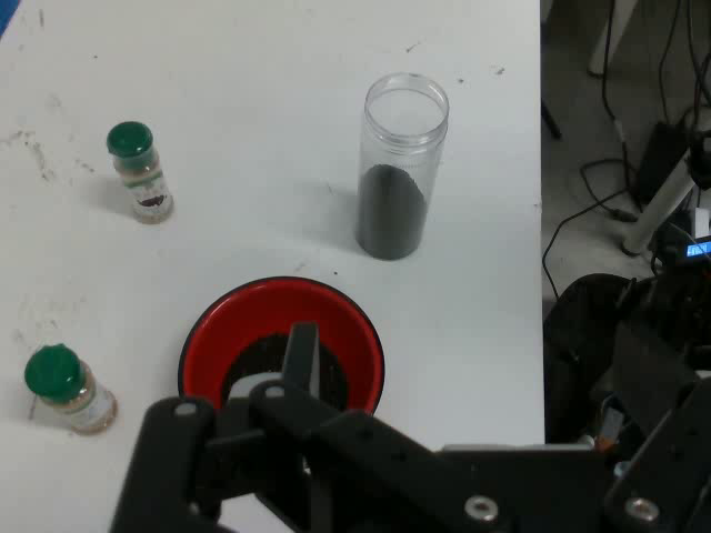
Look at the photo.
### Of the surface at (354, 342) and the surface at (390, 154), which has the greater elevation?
The surface at (390, 154) is higher.

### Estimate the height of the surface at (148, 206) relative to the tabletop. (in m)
It's 0.03 metres up.

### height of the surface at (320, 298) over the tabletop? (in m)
Its height is 0.05 metres.

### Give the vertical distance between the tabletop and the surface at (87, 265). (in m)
It's 0.00 metres up.

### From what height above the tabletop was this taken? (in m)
The camera is at 0.55 metres.

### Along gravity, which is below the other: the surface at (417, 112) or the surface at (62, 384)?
It's the surface at (62, 384).

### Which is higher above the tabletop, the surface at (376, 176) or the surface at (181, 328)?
The surface at (376, 176) is higher.

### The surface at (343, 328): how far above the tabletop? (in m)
It's 0.04 metres up.

